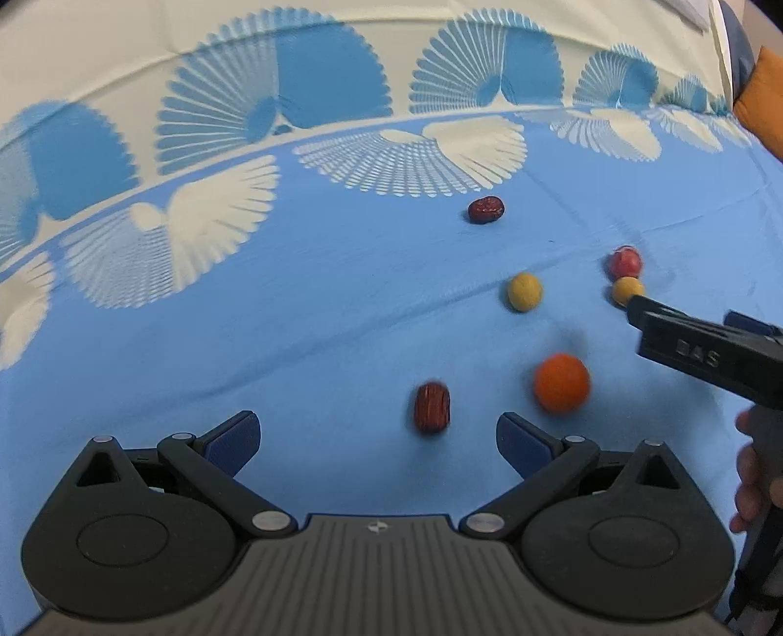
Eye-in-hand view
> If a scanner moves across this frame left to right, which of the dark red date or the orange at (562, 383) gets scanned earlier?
the dark red date
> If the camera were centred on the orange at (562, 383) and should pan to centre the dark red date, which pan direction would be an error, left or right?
right
